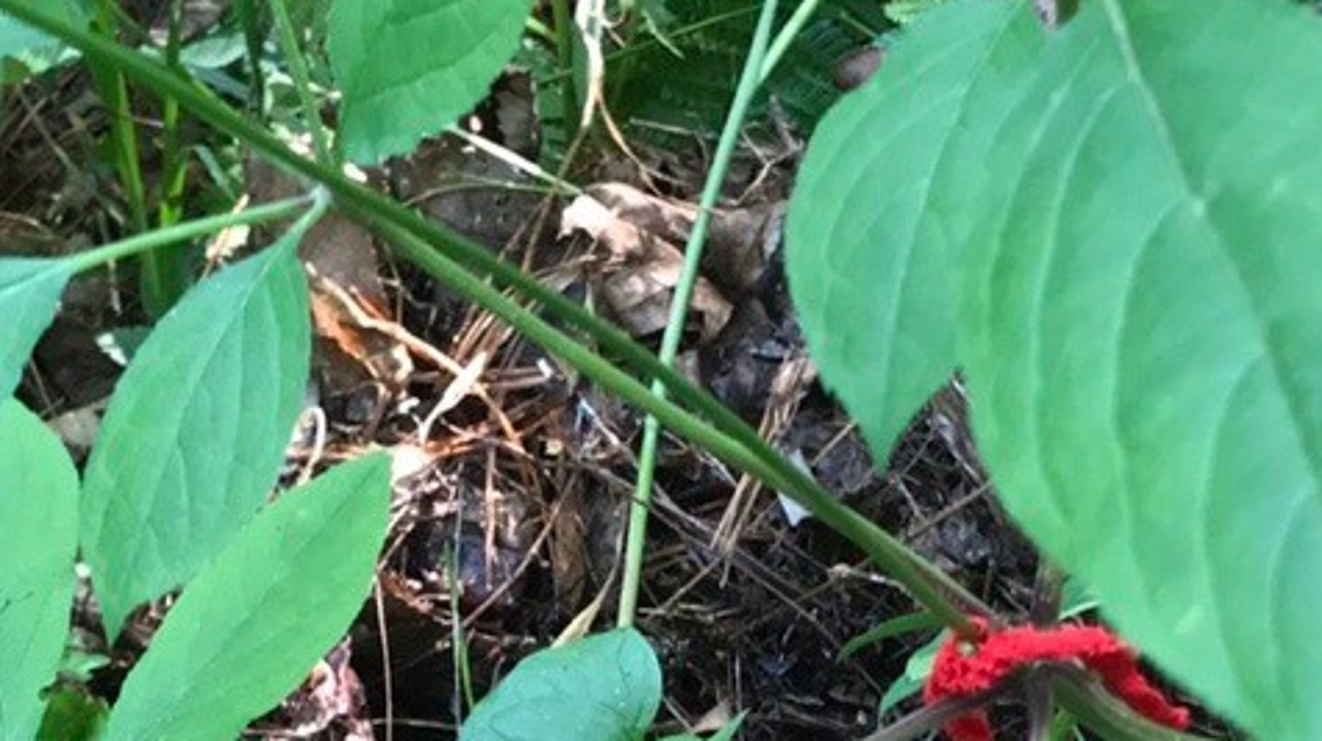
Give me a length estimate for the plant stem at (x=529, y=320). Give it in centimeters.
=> 13.3
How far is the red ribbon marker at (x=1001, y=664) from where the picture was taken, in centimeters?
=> 38.3
